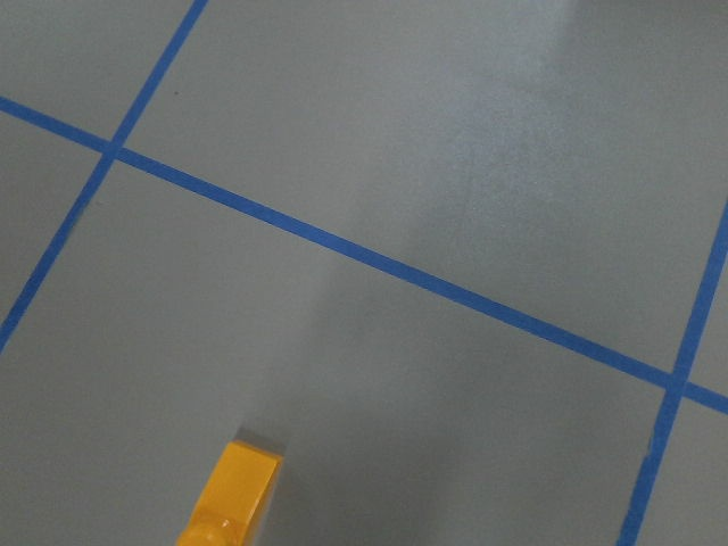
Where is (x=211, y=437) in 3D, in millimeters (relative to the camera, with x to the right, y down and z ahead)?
(-95, 102, 322)

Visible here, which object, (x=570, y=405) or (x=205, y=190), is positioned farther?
(x=205, y=190)

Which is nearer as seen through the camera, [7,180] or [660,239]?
[660,239]

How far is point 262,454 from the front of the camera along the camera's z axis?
0.304m

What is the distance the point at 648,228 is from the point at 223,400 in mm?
293

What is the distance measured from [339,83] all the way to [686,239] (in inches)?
9.99

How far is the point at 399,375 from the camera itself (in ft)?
1.070

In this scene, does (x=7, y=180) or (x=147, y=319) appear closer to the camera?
(x=147, y=319)

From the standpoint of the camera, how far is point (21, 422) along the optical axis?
0.327 meters

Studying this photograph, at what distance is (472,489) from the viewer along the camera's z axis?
1.018 feet

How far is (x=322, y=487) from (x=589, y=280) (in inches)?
8.26

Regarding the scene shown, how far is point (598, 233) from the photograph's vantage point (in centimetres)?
34.1

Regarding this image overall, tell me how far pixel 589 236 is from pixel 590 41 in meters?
0.144

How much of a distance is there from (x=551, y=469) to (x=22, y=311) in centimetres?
34.8

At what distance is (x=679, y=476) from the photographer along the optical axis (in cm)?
30.8

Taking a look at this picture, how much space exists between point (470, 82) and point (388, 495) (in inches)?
10.93

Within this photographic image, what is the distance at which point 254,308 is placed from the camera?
33.9cm

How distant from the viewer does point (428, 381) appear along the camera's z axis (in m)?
0.325

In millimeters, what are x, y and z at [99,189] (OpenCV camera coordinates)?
(-182, -56, 360)

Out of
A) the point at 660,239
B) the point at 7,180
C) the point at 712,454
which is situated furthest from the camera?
the point at 7,180

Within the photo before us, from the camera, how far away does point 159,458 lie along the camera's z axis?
32.0 cm

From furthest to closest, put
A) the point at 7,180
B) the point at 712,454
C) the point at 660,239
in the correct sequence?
the point at 7,180
the point at 660,239
the point at 712,454

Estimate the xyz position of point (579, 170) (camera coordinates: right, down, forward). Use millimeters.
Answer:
(143, -68, 351)
